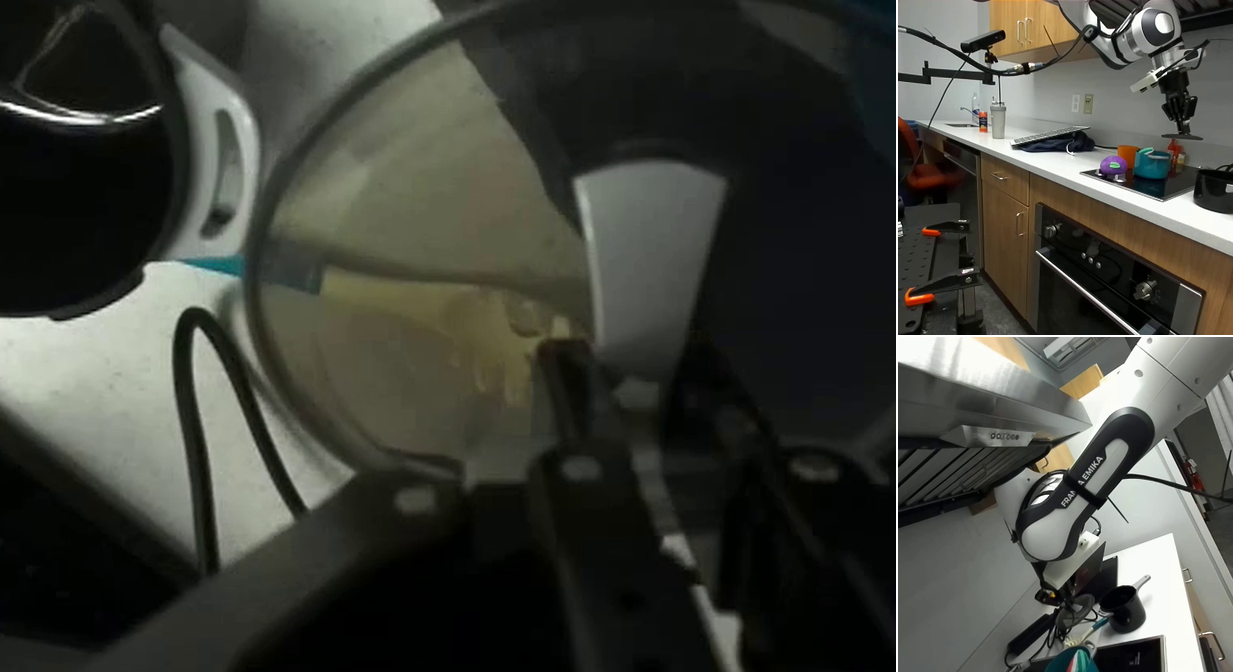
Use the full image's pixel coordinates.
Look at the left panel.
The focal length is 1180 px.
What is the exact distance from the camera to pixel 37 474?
1.462 feet

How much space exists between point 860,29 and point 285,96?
216 millimetres

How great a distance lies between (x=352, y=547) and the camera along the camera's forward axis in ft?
0.367

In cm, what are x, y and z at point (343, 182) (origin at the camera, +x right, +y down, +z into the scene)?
(-1.4, -2.1, 15.7)

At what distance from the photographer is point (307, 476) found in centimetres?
44.6

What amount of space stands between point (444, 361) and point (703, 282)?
4.0cm

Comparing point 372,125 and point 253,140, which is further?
point 253,140

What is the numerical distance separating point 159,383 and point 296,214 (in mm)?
277

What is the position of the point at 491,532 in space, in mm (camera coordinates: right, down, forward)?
(4, 21, 125)

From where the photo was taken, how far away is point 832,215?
6.22 inches

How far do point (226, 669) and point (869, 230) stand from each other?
0.107 m

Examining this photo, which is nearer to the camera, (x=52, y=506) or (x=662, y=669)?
(x=662, y=669)

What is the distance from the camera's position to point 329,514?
0.390 feet

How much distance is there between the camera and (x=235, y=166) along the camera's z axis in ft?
0.866

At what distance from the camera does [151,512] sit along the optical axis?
0.472 m

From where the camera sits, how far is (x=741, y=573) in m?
0.134

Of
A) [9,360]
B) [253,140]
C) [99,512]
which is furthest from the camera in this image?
[99,512]

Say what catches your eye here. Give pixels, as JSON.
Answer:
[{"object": "round glass lid", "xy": [834, 172]}]
